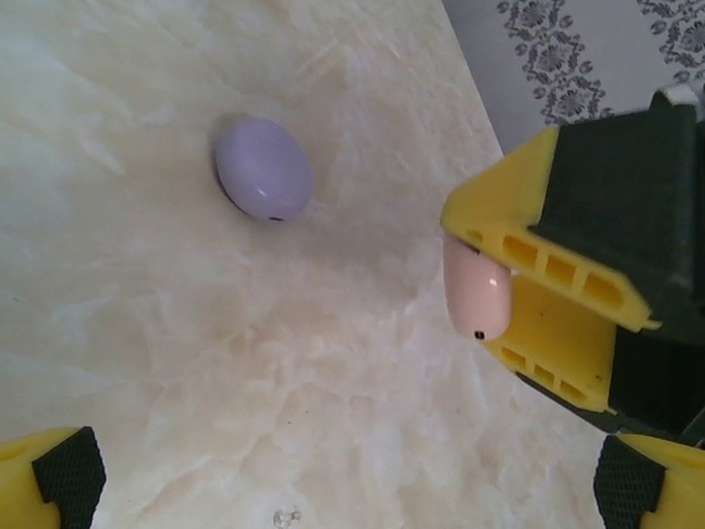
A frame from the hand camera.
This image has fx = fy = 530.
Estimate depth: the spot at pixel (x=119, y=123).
The camera is 0.200 metres from the spot at pixel (x=119, y=123).

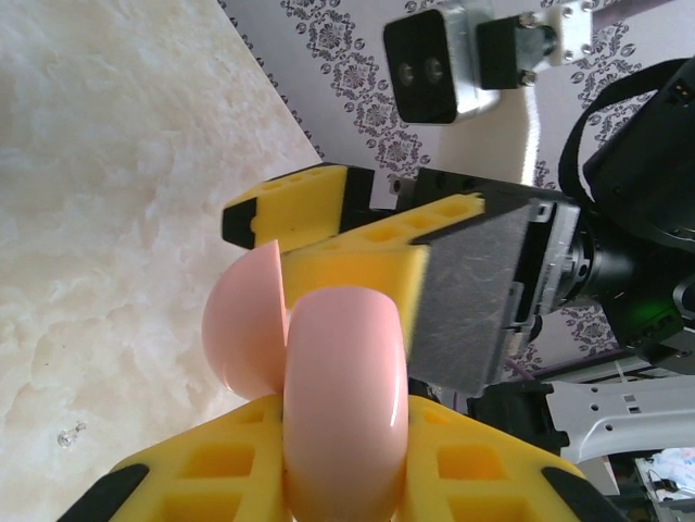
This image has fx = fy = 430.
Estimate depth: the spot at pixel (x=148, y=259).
The camera is 0.279 metres from the spot at pixel (x=148, y=259).

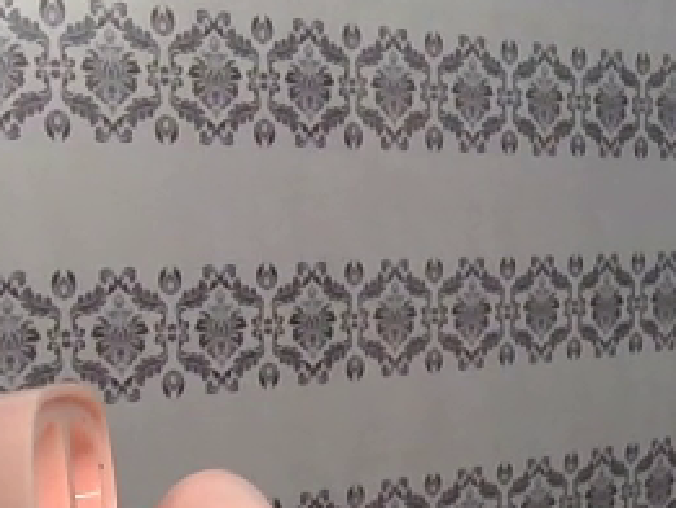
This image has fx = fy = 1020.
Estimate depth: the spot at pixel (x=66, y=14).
The camera is 0.515 metres from the spot at pixel (x=66, y=14).

